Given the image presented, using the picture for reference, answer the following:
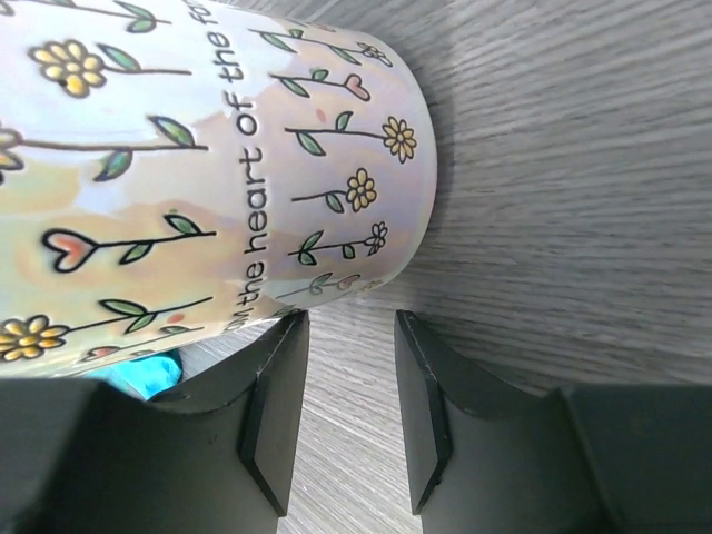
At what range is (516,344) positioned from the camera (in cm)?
12.0

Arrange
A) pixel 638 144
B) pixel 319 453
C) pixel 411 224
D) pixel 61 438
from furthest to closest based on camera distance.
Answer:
1. pixel 319 453
2. pixel 411 224
3. pixel 638 144
4. pixel 61 438

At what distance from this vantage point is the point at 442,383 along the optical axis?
8.5cm

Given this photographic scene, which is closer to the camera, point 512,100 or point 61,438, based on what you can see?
point 61,438

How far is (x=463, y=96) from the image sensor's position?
119mm

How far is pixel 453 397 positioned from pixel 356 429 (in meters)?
0.125

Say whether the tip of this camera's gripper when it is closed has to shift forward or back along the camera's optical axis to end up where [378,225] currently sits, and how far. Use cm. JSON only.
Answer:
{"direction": "back", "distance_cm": 3.9}

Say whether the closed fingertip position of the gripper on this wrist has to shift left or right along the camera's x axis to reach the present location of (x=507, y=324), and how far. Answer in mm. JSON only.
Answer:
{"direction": "right", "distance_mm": 45}

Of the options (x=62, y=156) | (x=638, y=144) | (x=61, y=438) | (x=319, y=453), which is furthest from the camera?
(x=319, y=453)

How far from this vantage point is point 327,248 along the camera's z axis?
103mm

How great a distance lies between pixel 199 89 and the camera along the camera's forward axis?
0.079 metres

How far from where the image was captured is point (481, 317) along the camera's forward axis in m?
0.128

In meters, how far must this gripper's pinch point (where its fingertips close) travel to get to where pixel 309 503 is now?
0.146

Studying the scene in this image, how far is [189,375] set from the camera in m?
0.373

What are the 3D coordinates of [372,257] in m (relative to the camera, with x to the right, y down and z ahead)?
(0.004, -0.002, 0.116)

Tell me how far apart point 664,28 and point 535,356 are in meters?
0.078

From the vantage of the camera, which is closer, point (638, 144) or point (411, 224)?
point (638, 144)

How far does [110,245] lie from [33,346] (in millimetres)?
22

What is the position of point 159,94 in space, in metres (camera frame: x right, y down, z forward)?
(-0.034, -0.030, 0.075)

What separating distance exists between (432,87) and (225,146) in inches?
2.79

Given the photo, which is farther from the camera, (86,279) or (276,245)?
(276,245)

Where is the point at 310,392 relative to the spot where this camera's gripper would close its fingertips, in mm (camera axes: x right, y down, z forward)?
(-20, 44, 66)

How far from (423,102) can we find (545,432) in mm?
97

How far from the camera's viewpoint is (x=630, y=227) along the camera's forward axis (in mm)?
93

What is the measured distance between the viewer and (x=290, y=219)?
93mm

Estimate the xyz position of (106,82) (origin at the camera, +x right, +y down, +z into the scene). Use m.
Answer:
(-0.041, -0.030, 0.070)

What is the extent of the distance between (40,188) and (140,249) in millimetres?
17
